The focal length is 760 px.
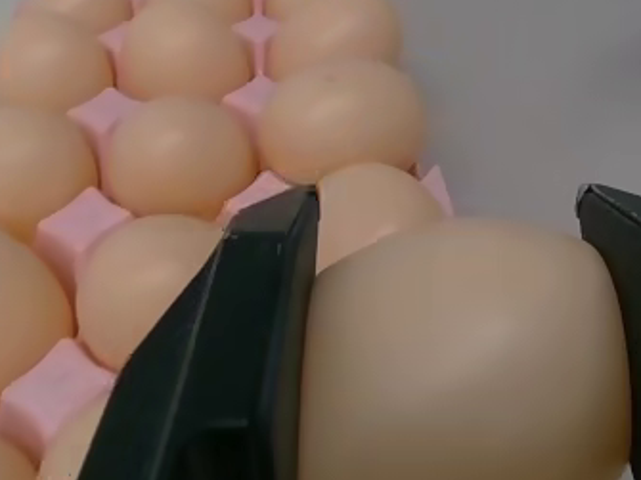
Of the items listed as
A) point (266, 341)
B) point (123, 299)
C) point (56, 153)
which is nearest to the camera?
point (266, 341)

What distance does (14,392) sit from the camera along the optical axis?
0.520ft

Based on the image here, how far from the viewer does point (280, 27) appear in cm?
23.7

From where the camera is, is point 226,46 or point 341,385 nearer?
point 341,385

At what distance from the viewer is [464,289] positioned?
8.1 cm

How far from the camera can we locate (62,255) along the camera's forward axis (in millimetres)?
184

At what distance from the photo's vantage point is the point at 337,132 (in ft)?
0.625

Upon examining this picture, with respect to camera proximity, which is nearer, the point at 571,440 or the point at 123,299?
the point at 571,440

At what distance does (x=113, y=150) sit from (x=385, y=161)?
69 millimetres

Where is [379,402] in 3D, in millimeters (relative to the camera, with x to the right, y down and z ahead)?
(6, 16, 77)

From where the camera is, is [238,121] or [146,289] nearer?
[146,289]

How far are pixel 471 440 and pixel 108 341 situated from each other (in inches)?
3.91

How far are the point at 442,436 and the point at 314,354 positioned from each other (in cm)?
1.6

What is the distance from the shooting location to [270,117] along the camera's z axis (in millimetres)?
195

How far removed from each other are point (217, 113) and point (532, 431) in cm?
14.7

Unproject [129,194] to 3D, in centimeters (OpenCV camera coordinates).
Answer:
(-4.7, -1.2, 18.9)

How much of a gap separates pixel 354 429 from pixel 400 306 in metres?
0.014

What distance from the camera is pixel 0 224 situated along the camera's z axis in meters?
0.188

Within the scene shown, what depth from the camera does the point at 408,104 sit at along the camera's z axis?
0.207 metres

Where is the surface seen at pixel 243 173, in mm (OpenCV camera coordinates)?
(-20, -18, 199)

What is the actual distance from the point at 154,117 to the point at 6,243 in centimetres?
4.7

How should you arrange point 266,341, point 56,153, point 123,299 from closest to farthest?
point 266,341, point 123,299, point 56,153

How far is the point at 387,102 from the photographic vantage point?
0.201 metres
